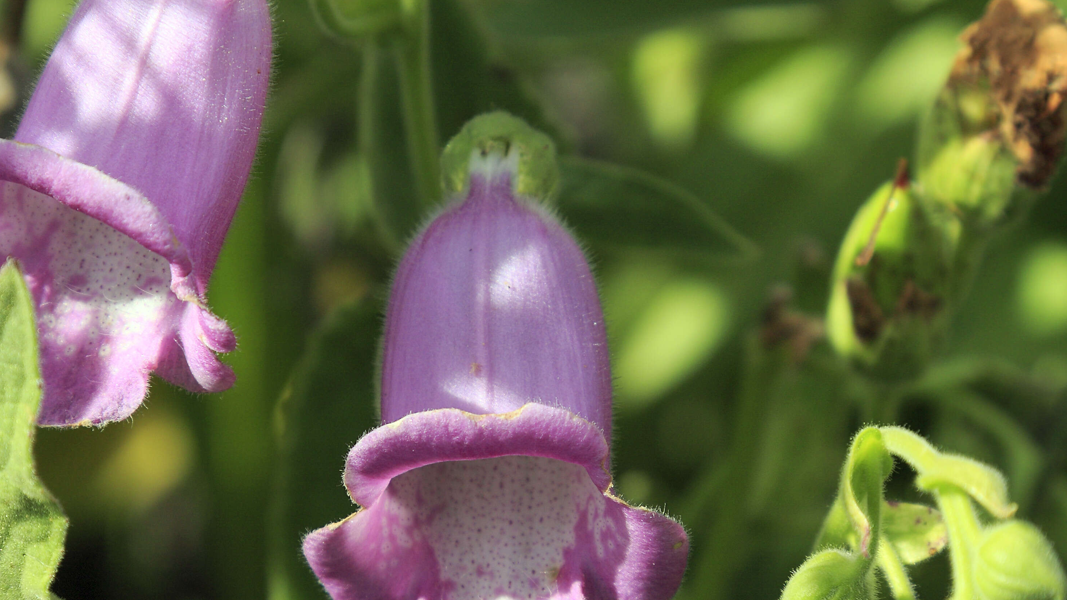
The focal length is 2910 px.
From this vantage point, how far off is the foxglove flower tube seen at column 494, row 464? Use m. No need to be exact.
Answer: 0.23 m.
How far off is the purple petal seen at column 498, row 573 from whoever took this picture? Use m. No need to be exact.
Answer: 0.22 m.
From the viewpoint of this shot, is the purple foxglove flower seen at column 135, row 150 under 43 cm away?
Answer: Yes.
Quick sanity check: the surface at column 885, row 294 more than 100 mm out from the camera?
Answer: Yes.
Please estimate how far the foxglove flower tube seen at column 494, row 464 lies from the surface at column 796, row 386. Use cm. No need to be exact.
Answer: 3 cm.
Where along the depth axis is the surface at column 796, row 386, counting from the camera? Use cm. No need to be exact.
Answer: 25 cm.
